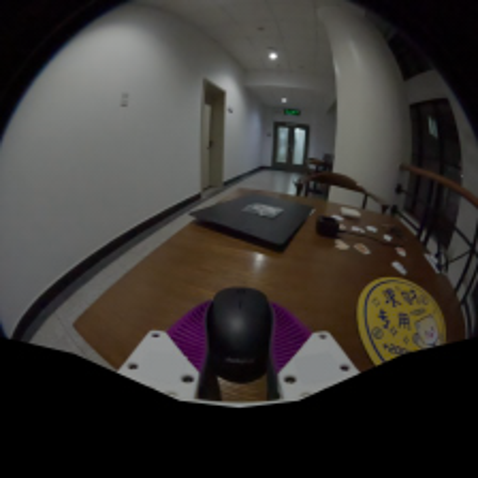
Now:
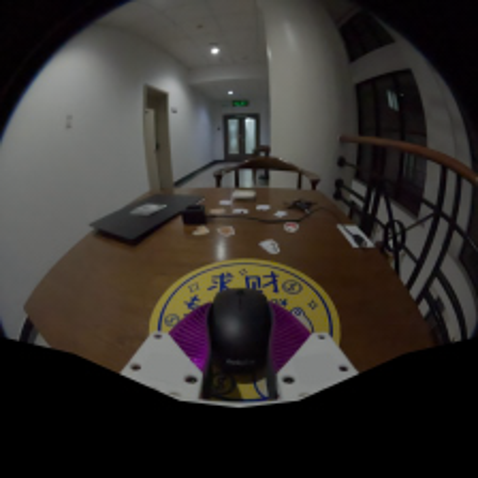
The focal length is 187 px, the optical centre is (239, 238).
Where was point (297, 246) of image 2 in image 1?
[412, 269]
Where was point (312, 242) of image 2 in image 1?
[417, 266]
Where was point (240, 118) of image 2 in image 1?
[290, 127]
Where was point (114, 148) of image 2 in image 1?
[170, 137]
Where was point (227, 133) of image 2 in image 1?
[276, 140]
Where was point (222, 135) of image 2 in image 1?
[272, 142]
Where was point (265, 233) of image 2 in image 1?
[389, 255]
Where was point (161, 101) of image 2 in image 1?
[217, 98]
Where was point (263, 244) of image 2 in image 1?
[393, 265]
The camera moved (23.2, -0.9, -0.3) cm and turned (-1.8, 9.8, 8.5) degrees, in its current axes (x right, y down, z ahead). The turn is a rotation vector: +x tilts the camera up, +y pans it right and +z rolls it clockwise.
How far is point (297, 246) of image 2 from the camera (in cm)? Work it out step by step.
Match in image 1: (412, 269)
Lens distortion: too large to triangulate
Depth ≈ 33.2 cm
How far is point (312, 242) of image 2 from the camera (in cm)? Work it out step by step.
Match in image 1: (417, 266)
Lens distortion: too large to triangulate
Depth ≈ 34.3 cm
